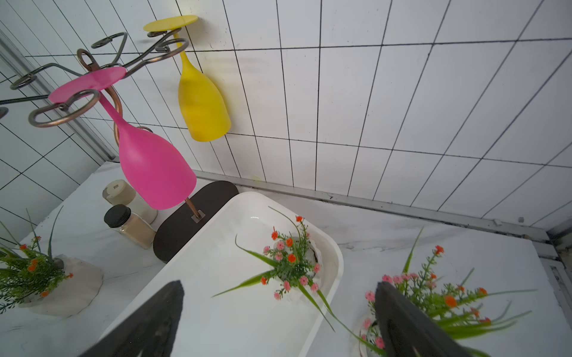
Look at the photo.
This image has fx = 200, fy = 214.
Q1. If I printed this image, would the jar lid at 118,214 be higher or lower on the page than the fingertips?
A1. Higher.

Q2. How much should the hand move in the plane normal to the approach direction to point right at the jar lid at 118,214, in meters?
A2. Left 0.315 m and down 0.146 m.

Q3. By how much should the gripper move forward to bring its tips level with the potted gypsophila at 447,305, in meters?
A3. Roughly 0.073 m.

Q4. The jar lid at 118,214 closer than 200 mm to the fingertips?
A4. No.

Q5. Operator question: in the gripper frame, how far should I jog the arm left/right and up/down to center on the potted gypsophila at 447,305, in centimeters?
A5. Right 18.0 cm and down 12.0 cm.

